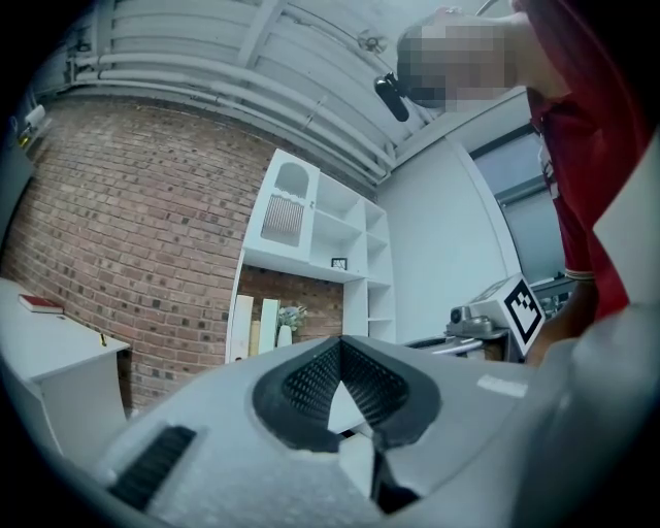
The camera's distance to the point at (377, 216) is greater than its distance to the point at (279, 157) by 59.2 cm.
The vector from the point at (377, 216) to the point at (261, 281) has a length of 111.3 cm.
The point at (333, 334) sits 107.5 cm from the camera.
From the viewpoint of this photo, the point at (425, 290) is 125.9 cm away.
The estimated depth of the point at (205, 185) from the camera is 78.1 cm.
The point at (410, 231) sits 149.4 cm from the camera.
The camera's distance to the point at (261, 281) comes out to 88.0 cm.
